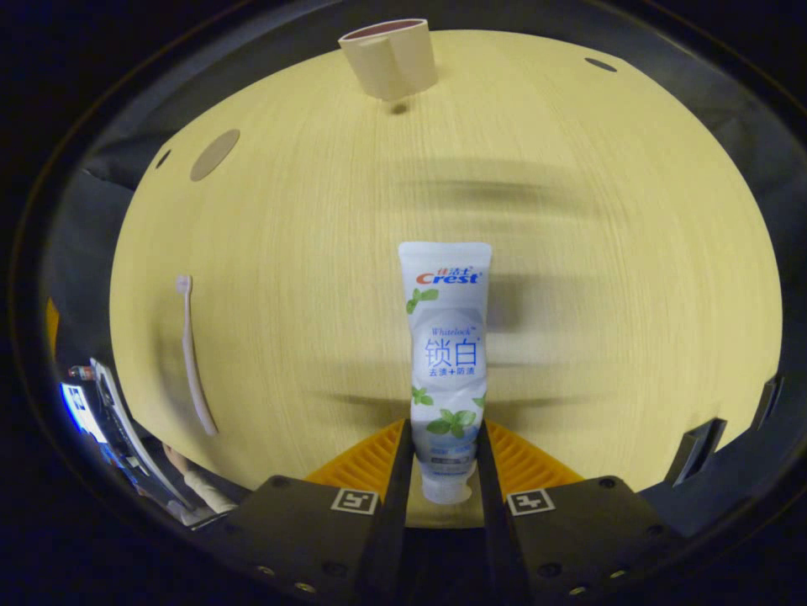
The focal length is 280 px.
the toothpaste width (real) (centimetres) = 3.2
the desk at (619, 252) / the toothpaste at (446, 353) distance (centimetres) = 12.3
